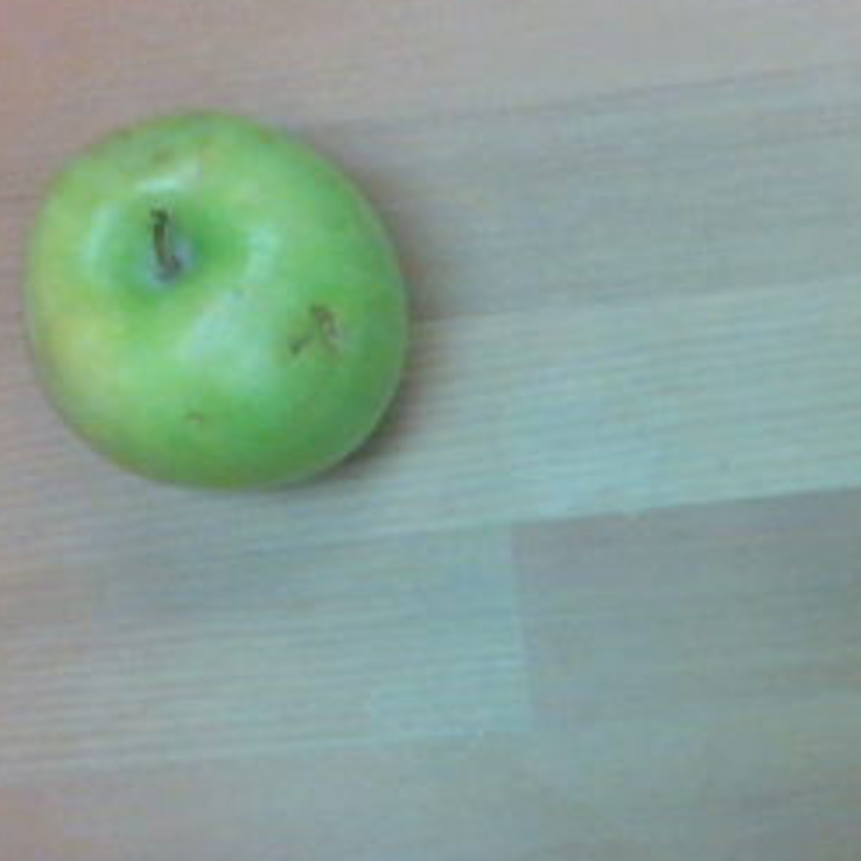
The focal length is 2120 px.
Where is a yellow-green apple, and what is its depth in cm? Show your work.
Pixel: (218, 299)
Edges: (26, 301), (407, 301)
Span in the image = 407 - 26 = 381 px
Real span: about 6.6 cm
Distance = focal length * real span / span in the image = 2120 * 6.6 / 381 = 36.7 cm
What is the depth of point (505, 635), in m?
0.406
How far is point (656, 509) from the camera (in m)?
0.406
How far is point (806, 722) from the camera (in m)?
0.405
